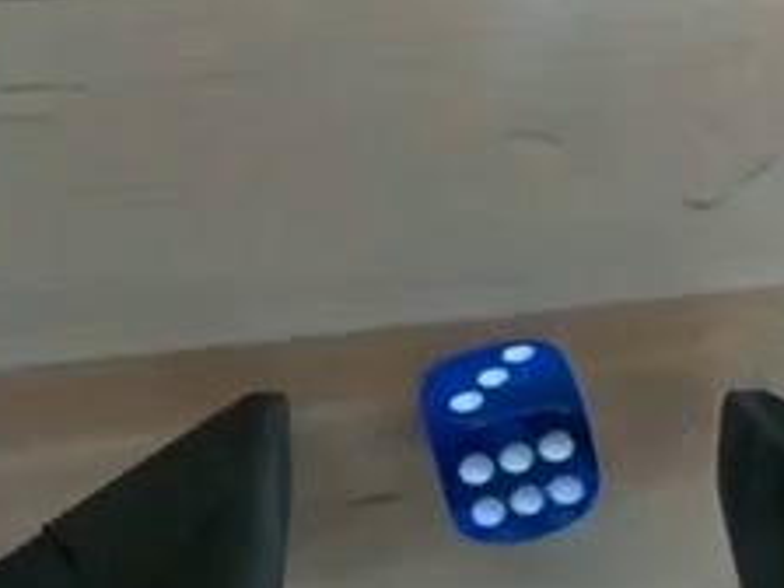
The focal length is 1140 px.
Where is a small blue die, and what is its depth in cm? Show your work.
Position in the image: (498, 397)
Opposite edges: (486, 349), (537, 538)
Size in pixels = √((537 - 486)² + (538 - 349)²) = 196 px
Actual size ≈ 1.7 cm
Depth = focal length · actual size / size in pixels = 1140 · 1.7 / 196 = 9.9 cm
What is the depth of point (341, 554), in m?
0.118
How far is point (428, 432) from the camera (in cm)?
10.2
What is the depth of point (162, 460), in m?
0.088
